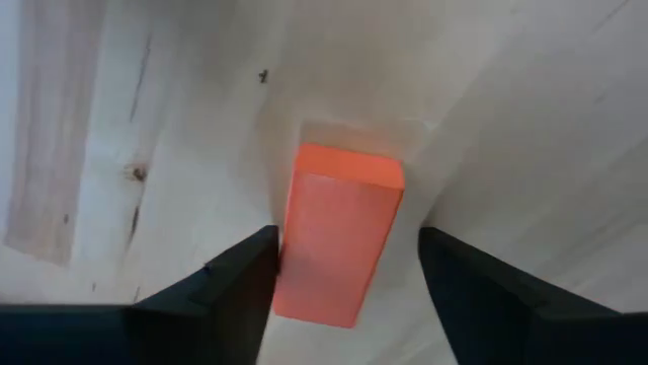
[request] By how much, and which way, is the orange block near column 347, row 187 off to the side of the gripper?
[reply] Left: 5 mm
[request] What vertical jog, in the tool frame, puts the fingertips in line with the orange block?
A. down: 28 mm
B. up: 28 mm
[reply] B
